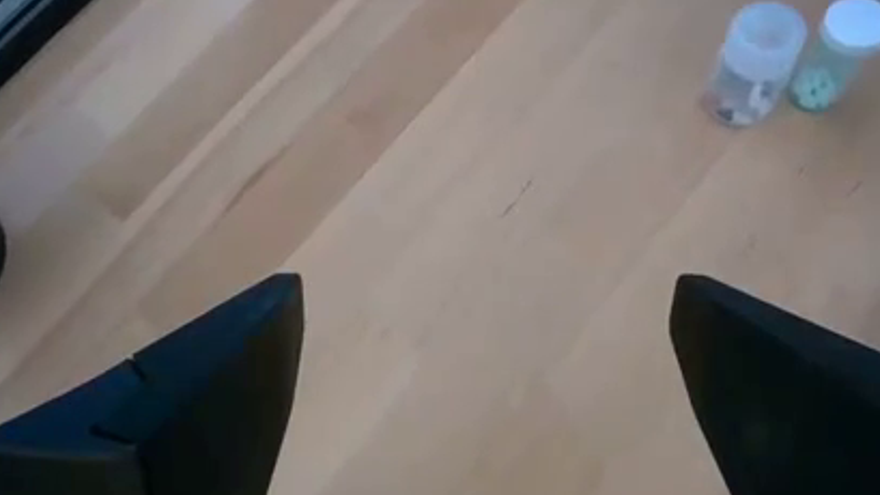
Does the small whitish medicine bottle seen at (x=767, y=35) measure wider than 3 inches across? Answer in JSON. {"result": false}
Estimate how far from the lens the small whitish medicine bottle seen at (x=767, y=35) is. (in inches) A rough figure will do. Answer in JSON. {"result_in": 12}
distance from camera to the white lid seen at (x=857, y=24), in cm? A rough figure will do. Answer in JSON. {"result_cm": 30}
